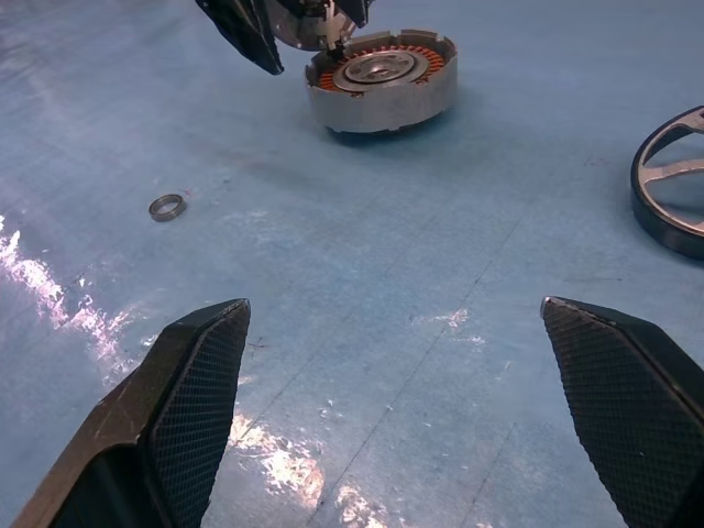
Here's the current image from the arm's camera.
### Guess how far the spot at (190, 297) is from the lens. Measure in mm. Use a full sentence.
The spot at (190, 297) has a depth from the camera of 204 millimeters.

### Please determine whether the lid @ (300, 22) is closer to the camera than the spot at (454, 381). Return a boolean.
False

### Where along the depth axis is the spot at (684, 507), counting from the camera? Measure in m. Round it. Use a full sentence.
From where the picture was taken, the spot at (684, 507) is about 0.06 meters away.

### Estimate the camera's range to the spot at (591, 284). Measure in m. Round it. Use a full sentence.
In this image, the depth of the spot at (591, 284) is roughly 0.18 meters.

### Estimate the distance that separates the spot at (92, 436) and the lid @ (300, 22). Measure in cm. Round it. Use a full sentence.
The actual distance between the spot at (92, 436) and the lid @ (300, 22) is close to 27 centimeters.

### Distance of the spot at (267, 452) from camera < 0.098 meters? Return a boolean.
False

